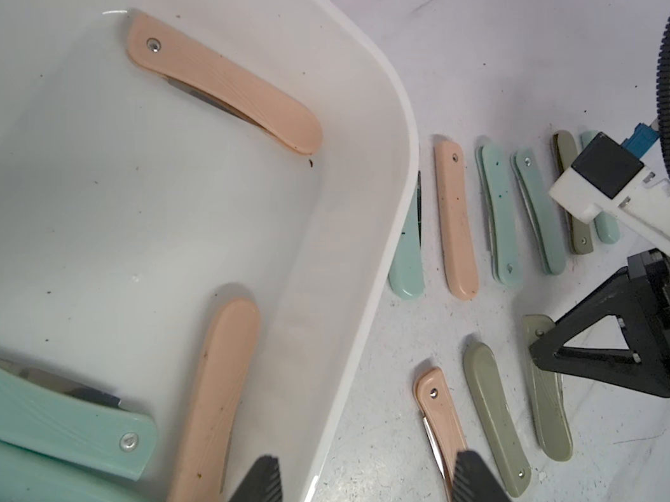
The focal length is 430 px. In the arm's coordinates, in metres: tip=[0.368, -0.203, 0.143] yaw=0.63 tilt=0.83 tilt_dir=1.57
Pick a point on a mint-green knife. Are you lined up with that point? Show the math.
Mint-green knife: pixel (22, 405)
Going straight down, the gripper lands at: (213, 391)
Offset right in the picture ≈ -0.067 m
Offset up in the picture ≈ 0.000 m
Picture right, in the arm's axes = (cos(yaw), sin(yaw)) = (cos(0.63), sin(0.63)) = (0.808, 0.589)
Picture up, in the arm's axes = (-sin(yaw), cos(yaw)) = (-0.589, 0.808)
Move = offset right * picture right + offset up * picture up = -0.067 * (0.808, 0.589) + 0.000 * (-0.589, 0.808) = (-0.054, -0.039) m
Goal = tip + move = (0.368, -0.203) + (-0.054, -0.039) = (0.314, -0.242) m
Length of the move = sqrt((-0.054)^2 + (-0.039)^2) = 0.067 m
Lined up (within 0.02 m)? 0.067 >= 0.02, so no
